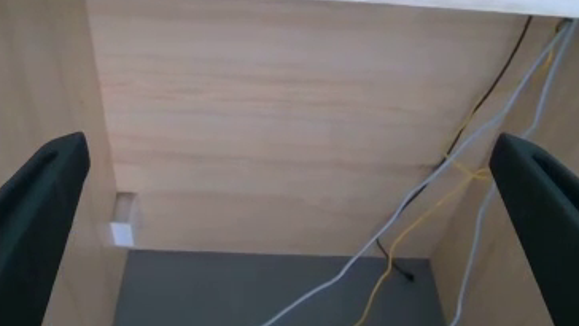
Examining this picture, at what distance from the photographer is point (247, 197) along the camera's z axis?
112.7 cm

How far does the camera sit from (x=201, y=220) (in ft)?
3.84

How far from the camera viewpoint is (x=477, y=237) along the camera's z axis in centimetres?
109.4

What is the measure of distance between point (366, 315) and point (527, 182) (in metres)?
1.13

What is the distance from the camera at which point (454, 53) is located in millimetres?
902

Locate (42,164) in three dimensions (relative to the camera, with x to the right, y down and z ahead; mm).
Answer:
(-53, 0, 109)

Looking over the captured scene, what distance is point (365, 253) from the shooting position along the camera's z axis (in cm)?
128.3

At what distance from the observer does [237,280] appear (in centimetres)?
119.5

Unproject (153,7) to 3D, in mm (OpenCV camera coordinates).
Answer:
(-212, -241, 800)

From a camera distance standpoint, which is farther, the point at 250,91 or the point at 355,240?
the point at 355,240

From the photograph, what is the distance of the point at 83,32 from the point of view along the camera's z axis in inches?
30.50

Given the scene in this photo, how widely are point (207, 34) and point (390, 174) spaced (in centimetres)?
48.8

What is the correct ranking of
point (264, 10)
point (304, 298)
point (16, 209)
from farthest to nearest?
point (304, 298), point (264, 10), point (16, 209)

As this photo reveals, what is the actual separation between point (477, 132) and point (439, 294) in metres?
0.43

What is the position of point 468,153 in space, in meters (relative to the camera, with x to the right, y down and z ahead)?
(0.353, -0.018, 1.062)

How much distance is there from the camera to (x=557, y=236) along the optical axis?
0.11 metres

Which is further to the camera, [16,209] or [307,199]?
[307,199]

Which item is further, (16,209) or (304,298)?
(304,298)

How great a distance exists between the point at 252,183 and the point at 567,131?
1.895 feet

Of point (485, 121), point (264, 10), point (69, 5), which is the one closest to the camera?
point (69, 5)

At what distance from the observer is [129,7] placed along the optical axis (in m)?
0.80

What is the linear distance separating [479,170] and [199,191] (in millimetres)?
581

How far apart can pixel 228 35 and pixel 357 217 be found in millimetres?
541
